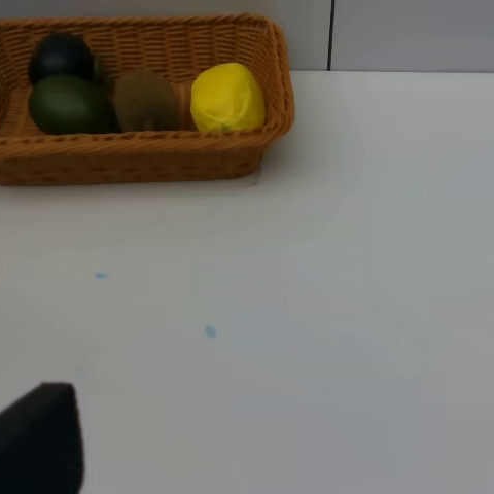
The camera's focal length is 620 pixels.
(1) Suppose you trimmed away the left half of the picture. Would most of the orange-tan basket seen at (x=10, y=151) remain?
Solution: no
(2) To make the dark fruit seen at (x=63, y=54)'s bounding box enclose the lemon as well, do you extend it on the left or right side?
Solution: right
(3) If a crop box centered on the dark fruit seen at (x=63, y=54) were slid until it was centered on the lemon, would it slide right or left?
Solution: right
